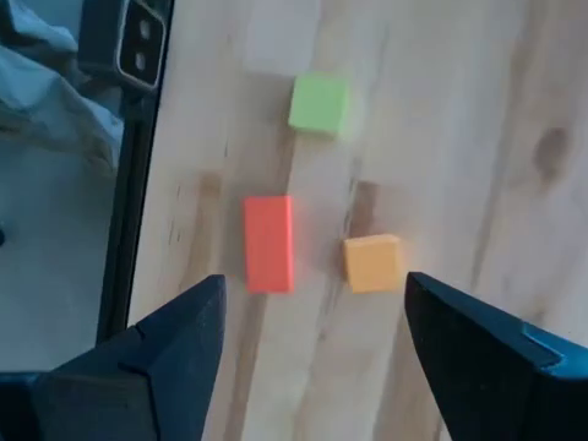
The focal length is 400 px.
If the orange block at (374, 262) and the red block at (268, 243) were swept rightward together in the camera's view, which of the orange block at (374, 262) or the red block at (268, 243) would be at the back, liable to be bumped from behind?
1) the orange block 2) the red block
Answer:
2)
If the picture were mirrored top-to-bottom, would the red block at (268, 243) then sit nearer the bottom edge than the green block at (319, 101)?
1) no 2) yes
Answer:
1)
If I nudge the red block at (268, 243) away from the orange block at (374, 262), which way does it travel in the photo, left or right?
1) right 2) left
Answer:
2)
